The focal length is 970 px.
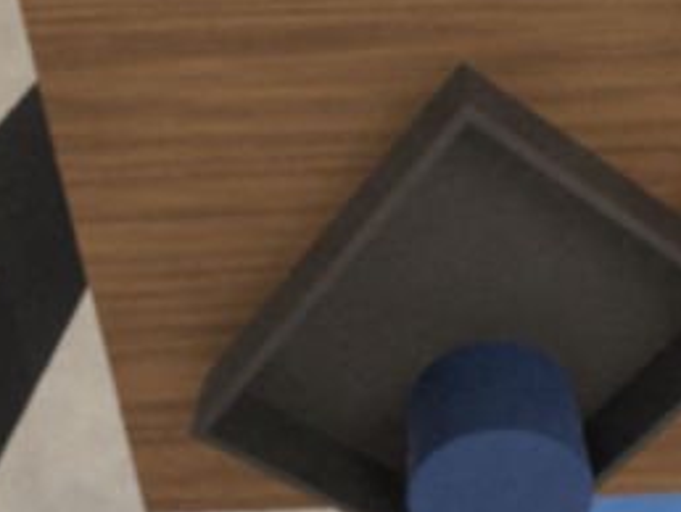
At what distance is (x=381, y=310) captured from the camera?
1.094 ft

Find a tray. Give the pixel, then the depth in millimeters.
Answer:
(468, 288), 326 millimeters

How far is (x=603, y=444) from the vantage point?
1.111ft

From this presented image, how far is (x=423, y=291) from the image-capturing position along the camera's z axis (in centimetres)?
32.8

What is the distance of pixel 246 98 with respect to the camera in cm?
29.6

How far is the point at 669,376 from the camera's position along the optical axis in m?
0.324

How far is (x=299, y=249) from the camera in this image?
32.6cm

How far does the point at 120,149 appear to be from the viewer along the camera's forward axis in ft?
1.014

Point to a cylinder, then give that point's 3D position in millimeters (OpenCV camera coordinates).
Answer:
(497, 455), at (50, 62, 308)
